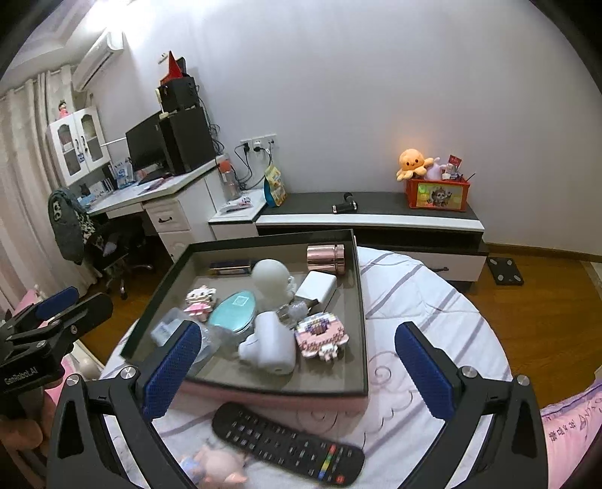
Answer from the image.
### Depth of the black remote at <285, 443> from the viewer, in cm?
15.8 cm

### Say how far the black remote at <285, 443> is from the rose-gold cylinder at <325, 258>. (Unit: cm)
23.0 cm

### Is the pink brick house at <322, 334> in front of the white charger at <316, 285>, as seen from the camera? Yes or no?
Yes

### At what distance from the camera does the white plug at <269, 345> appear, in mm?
205 mm

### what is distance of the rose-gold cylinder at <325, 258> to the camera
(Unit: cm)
31.0 cm

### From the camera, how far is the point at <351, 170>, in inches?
48.4 in

